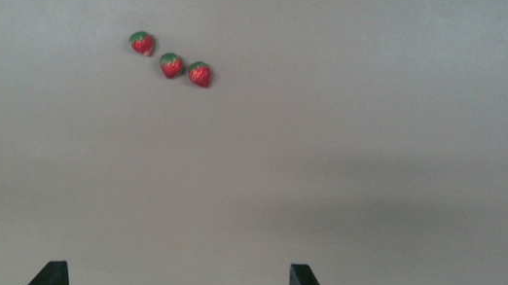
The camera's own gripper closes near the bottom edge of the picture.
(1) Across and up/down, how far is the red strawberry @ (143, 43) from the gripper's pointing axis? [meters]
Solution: Left: 0.077 m, then up: 0.146 m
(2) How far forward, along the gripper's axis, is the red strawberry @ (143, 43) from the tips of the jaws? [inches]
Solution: Approximately 15.5 in
